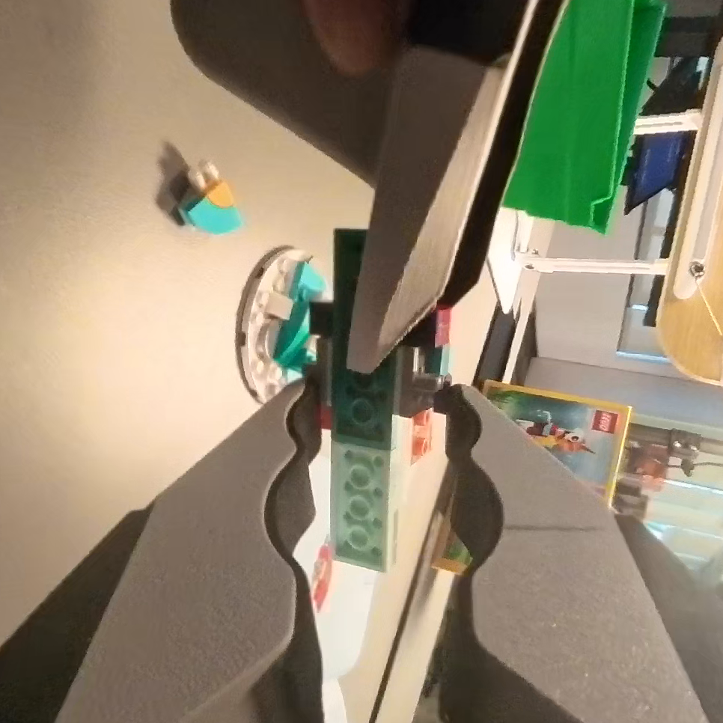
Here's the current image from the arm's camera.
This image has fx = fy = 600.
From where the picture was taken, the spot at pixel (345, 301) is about 13.6 cm away.
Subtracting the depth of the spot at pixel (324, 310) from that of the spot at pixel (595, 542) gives -5.7 cm.
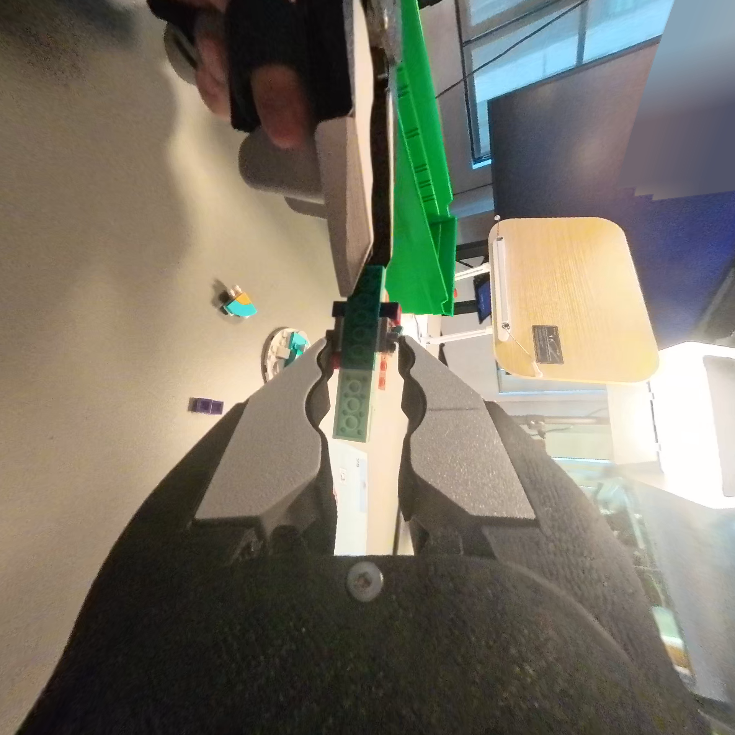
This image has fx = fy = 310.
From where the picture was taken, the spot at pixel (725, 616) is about 317.9 cm away.
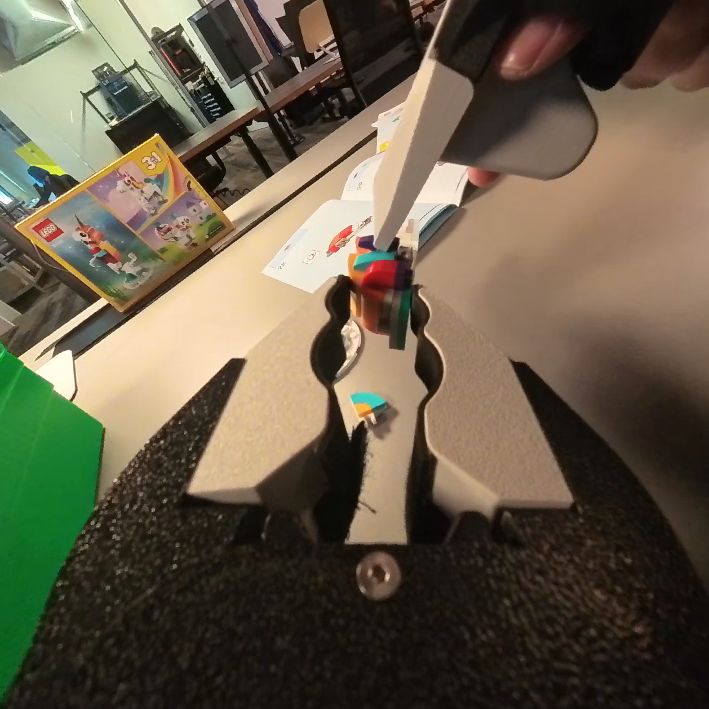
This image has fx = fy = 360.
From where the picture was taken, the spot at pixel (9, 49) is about 431.1 cm away.
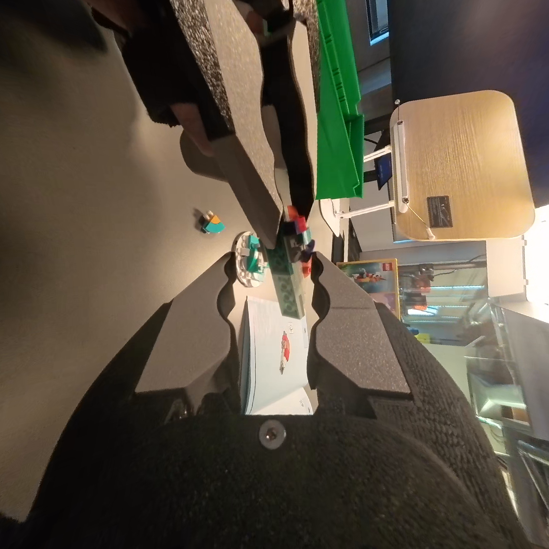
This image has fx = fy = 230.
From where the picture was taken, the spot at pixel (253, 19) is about 11.2 cm away.
